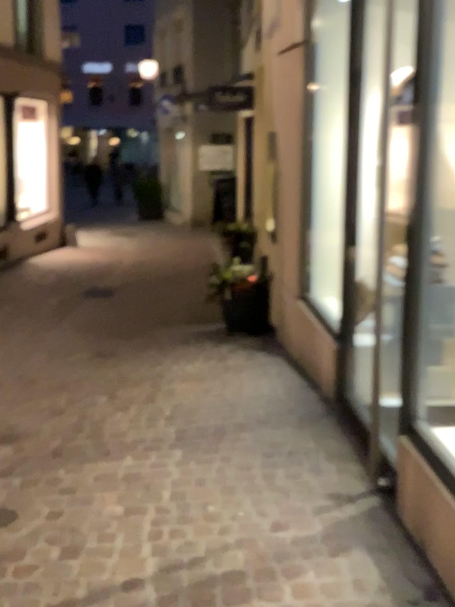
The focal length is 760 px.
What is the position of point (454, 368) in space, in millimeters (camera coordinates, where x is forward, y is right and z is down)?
(4850, 1444, 411)

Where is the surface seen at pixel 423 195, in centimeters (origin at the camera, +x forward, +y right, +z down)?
(278, 72, -40)

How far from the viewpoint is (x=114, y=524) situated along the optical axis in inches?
116

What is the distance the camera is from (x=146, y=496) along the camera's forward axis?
125 inches

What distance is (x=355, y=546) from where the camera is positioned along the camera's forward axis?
2770 millimetres

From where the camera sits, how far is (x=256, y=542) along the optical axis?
2808 mm

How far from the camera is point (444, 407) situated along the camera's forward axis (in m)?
4.17

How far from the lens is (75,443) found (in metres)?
3.78

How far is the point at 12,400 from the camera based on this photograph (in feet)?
14.8

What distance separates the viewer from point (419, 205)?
277 centimetres

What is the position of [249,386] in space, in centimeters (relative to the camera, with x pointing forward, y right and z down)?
(462, 13, 49)

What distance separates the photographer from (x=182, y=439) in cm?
378
